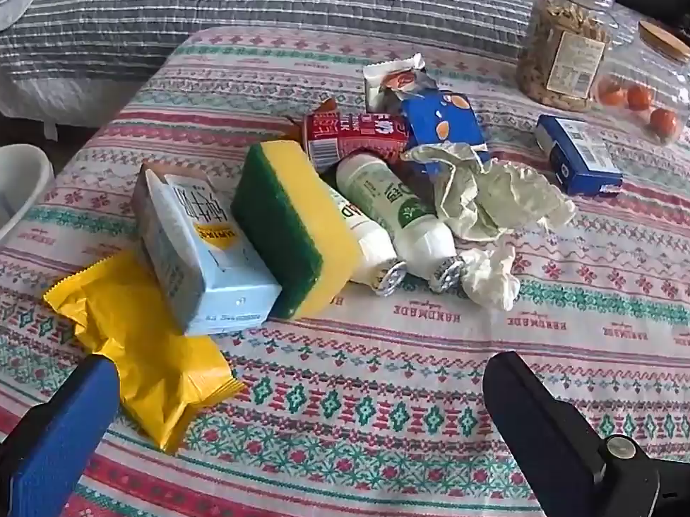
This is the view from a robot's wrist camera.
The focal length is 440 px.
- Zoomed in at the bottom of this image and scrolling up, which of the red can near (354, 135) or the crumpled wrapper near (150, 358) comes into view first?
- the crumpled wrapper
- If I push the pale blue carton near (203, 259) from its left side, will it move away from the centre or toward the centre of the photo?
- toward the centre
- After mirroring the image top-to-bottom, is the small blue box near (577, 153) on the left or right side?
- right
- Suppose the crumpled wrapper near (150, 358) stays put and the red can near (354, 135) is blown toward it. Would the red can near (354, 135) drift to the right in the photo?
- no
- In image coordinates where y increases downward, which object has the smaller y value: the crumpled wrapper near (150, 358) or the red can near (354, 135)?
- the red can
